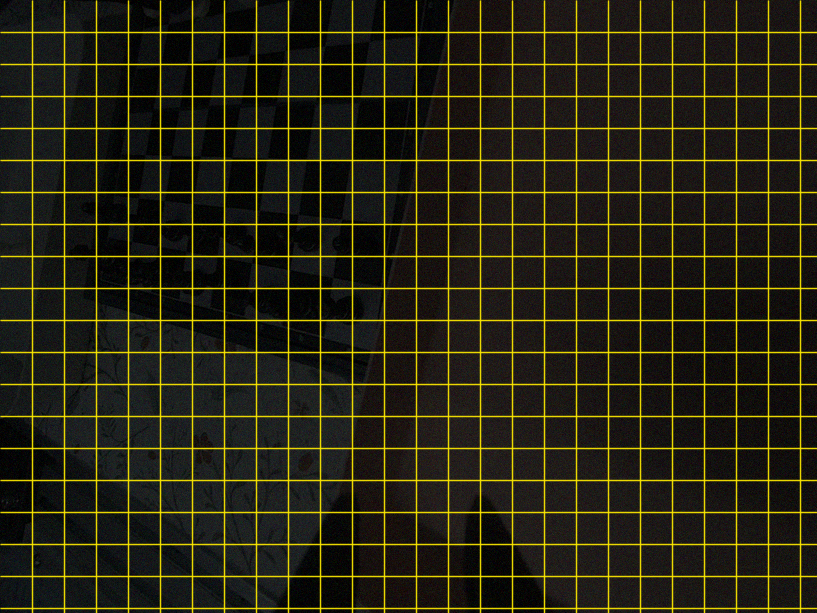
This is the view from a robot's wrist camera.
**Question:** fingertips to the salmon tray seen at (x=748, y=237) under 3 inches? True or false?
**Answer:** false

